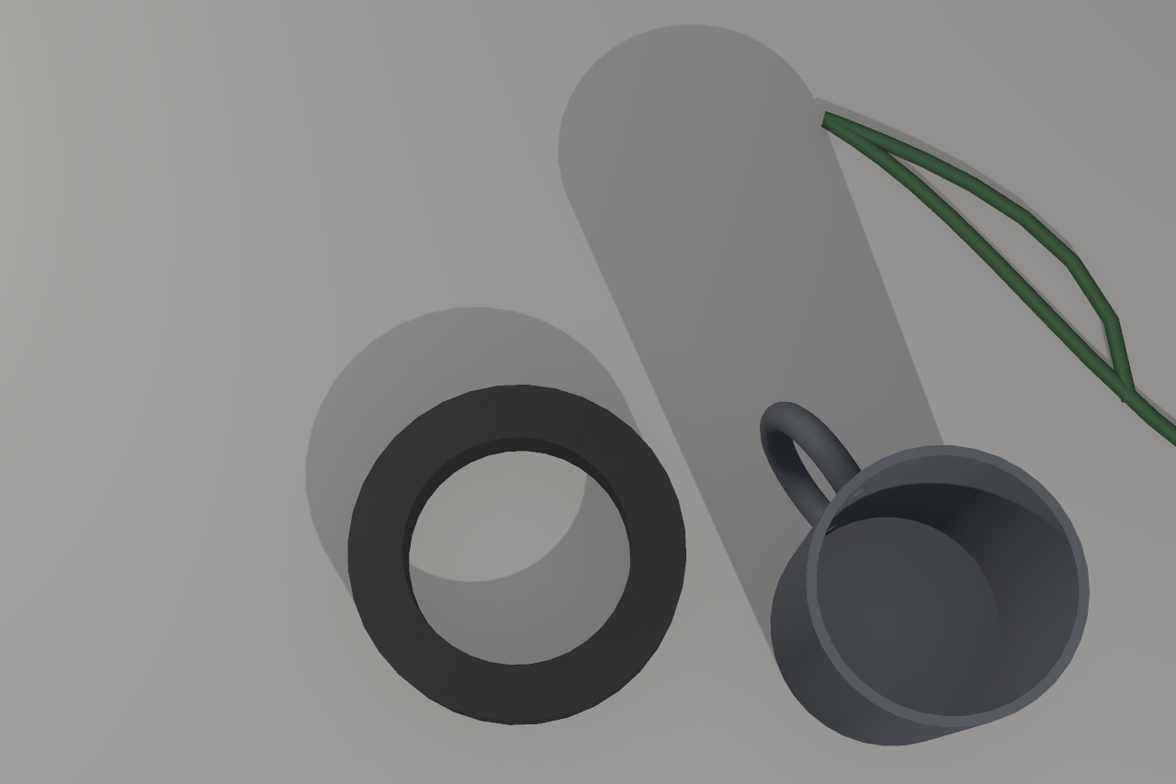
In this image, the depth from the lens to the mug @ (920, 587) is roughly 66.2 cm.
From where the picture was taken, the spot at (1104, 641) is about 66.2 cm away.
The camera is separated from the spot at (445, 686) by 63.5 cm.
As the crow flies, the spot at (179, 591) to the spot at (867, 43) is 31.4 cm.
